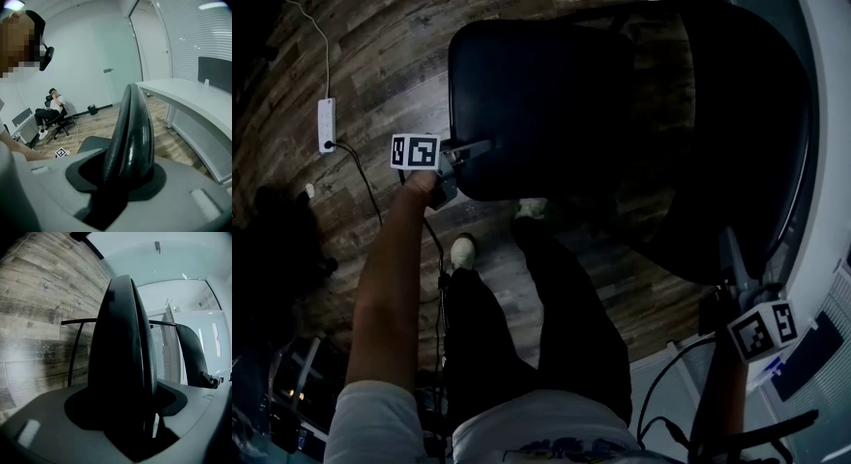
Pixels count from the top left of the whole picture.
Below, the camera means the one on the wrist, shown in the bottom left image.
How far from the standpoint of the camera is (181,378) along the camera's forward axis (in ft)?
1.426

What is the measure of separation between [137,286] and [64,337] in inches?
69.47

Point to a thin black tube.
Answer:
[74,354]

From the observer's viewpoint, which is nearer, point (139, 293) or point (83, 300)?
point (83, 300)

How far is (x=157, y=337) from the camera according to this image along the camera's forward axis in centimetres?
98.3

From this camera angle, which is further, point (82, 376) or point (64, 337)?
point (82, 376)

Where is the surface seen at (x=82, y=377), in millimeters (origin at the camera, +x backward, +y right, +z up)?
(-470, -251, -218)

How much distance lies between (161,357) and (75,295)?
1.302 metres

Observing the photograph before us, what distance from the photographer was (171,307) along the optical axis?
0.476 metres

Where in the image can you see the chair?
(191,352)

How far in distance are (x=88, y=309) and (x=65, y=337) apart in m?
0.359

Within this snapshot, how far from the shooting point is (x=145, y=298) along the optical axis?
1.909 m

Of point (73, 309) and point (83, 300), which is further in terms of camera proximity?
point (83, 300)

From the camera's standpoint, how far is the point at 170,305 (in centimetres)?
47.8

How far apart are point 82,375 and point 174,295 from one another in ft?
10.875

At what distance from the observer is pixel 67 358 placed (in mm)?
403

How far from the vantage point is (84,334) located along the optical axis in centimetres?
54.5

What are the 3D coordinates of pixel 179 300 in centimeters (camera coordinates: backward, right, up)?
(-168.8, 246.8, 196.8)

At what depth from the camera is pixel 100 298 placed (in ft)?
2.453
